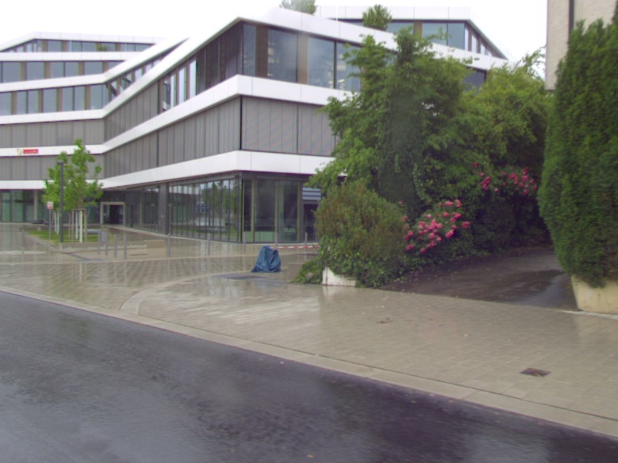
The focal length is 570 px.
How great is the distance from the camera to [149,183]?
49982 millimetres

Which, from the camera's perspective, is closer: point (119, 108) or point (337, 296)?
point (337, 296)

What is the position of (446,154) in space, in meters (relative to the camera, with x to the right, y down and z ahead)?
(3.40, -1.84, 13.71)

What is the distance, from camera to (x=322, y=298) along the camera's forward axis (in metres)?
11.8

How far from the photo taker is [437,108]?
14.2 metres

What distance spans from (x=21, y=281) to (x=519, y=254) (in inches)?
496

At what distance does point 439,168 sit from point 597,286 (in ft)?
19.0

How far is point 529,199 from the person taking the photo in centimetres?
1629

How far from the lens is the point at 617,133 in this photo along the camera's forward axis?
6.95 metres

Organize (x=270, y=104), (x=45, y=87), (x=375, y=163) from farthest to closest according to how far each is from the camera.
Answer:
(x=45, y=87), (x=270, y=104), (x=375, y=163)

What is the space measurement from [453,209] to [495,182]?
211 cm

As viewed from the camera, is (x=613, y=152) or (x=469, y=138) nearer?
(x=613, y=152)

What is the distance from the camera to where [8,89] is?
78243 millimetres

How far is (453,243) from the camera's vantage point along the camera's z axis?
44.6ft

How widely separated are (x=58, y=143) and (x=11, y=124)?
8416mm

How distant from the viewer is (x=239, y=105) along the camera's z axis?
108ft

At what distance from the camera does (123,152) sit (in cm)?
6098

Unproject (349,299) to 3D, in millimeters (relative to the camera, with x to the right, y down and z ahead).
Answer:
(820, 1294, 11176)

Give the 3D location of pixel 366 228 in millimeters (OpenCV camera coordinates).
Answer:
(1199, -72, 11447)

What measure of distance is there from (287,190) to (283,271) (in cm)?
3809

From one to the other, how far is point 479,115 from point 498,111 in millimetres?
870

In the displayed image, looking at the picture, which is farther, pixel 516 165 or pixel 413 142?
pixel 516 165

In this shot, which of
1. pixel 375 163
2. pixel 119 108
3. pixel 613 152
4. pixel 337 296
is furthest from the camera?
pixel 119 108
